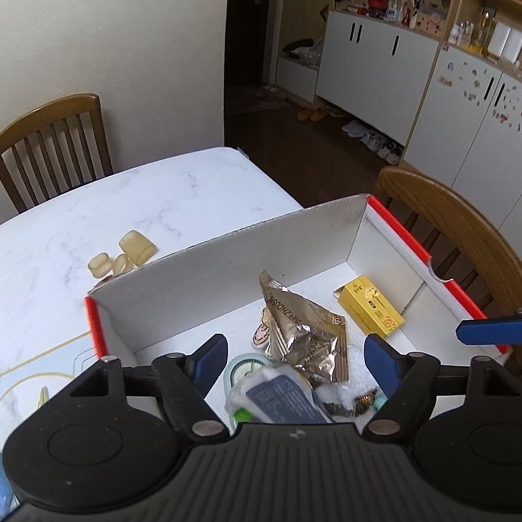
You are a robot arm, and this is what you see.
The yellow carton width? 41 mm
